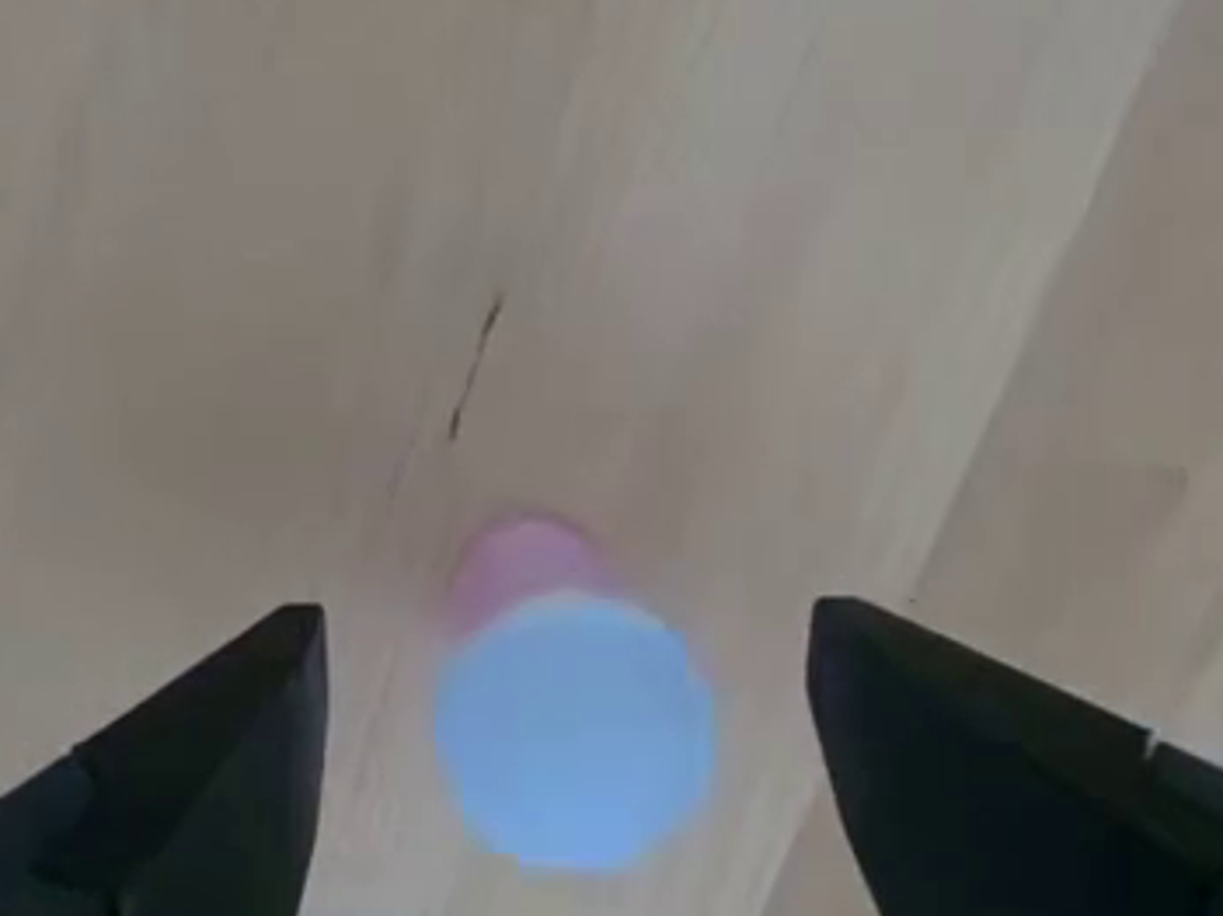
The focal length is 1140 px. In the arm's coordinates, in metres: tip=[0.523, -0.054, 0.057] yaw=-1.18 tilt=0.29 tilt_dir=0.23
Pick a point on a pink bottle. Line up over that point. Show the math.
Pink bottle: pixel (562, 698)
Where the gripper would land: (569, 669)
Error right in the image ≈ -0.002 m
Error up in the image ≈ -0.001 m
Image right, in the arm's axes = (cos(yaw), sin(yaw)) = (cos(-1.18), sin(-1.18)) = (0.381, -0.925)
Image up, in the arm's axes = (-sin(yaw), cos(yaw)) = (0.925, 0.381)
Move = error right * image right + error up * image up = -0.002 * (0.381, -0.925) + (-0.001) * (0.925, 0.381) = (-0.002, 0.001) m
New position = tip + move = (0.523, -0.054) + (-0.002, 0.001) = (0.521, -0.053) m
Distance to move = sqrt((-0.002)^2 + 0.001^2) = 0.002 m
Lined up to begin with (within 0.02 m)? 0.002 < 0.02, so yes
